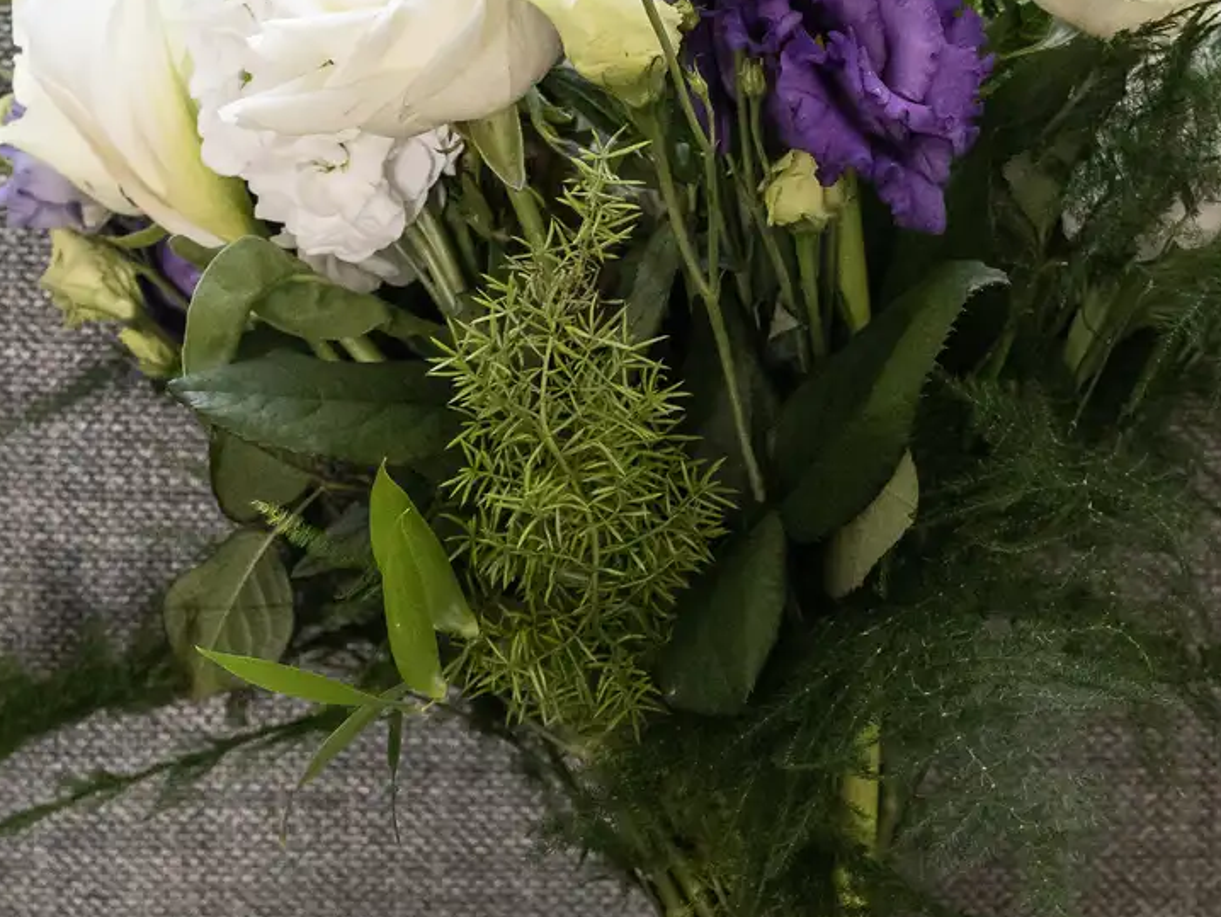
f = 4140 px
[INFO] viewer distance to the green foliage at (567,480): 783 millimetres
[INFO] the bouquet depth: 810 millimetres
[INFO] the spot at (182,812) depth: 1035 millimetres
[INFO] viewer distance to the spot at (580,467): 787 millimetres
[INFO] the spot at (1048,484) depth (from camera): 788 millimetres
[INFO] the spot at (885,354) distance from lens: 786 millimetres
